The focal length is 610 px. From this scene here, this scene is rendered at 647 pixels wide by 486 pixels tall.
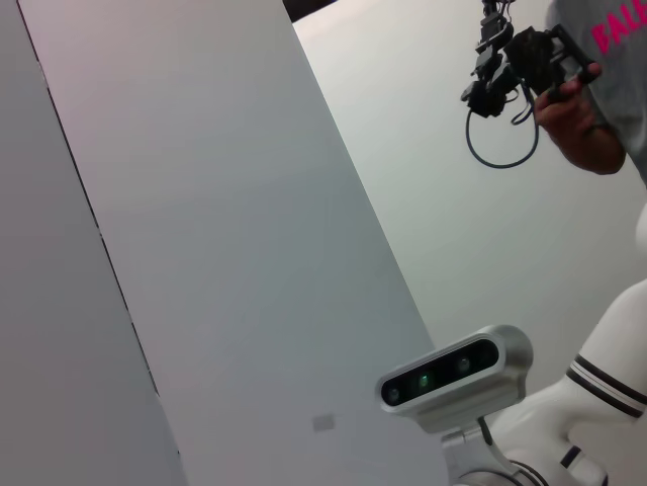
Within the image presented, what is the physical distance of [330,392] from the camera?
36.29 inches

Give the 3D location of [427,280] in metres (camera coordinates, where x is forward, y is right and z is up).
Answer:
(2.237, 0.400, -0.127)

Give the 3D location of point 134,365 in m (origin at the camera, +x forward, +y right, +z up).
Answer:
(0.902, -0.265, -0.173)

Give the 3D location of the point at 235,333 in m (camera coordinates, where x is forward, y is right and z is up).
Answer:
(0.936, -0.124, -0.133)

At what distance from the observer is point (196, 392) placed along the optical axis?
92.0cm

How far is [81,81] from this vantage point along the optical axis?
1002mm

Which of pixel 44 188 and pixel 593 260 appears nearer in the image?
pixel 44 188

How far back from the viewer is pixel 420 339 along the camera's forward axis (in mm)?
941

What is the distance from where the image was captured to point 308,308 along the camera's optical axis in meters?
0.94

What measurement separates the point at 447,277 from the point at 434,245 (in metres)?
0.13

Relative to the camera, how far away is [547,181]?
214.6 centimetres

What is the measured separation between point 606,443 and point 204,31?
6.194ft

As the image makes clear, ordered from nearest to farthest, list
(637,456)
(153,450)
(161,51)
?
1. (153,450)
2. (161,51)
3. (637,456)

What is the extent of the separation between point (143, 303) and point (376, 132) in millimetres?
1553

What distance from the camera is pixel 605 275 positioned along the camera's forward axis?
2070 mm

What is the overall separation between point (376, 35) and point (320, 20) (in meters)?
0.24

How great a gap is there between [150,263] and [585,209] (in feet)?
5.41

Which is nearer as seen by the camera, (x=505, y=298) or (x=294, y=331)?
(x=294, y=331)

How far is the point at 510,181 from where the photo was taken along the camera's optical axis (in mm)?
2179

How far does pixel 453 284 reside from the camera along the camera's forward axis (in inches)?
87.04

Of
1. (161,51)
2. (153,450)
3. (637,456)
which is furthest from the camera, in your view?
(637,456)

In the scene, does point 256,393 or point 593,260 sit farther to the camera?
point 593,260

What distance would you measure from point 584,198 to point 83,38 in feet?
5.58
